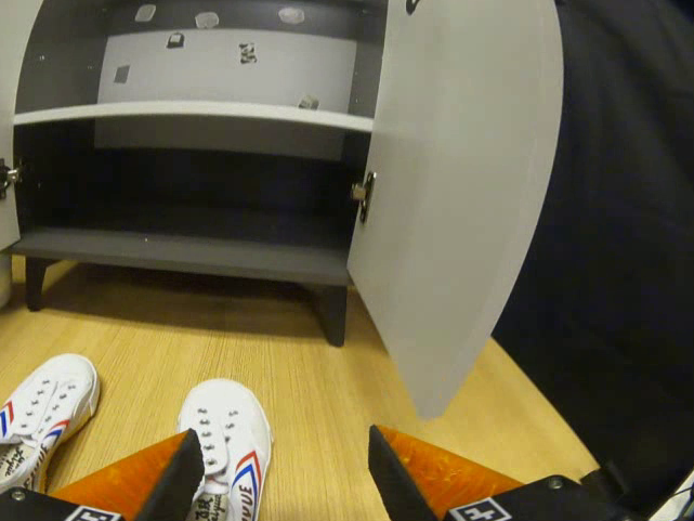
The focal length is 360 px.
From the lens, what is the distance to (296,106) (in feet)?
2.043

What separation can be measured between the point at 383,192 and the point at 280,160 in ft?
1.221

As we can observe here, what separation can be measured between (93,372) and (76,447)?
0.099 m

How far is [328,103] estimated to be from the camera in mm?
634

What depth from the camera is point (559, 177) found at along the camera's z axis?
78.1 cm

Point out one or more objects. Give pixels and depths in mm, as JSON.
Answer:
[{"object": "shoe cabinet", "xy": [191, 252], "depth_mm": 397}]

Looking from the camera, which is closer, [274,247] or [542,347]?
[274,247]

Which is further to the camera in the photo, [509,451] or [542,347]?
[542,347]

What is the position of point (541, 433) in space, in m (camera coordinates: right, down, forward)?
(0.282, 0.254, 0.357)

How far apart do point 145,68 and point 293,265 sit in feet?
1.837

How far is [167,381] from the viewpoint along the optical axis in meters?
0.323

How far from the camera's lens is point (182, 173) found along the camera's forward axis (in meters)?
0.604

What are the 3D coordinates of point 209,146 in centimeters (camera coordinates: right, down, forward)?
(-25.7, -25.7, 59.9)

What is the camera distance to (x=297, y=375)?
39.0 centimetres

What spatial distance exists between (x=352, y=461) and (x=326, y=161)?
0.594 meters

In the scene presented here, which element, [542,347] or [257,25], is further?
[542,347]

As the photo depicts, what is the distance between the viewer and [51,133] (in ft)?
1.181

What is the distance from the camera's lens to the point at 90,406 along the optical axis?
232 mm
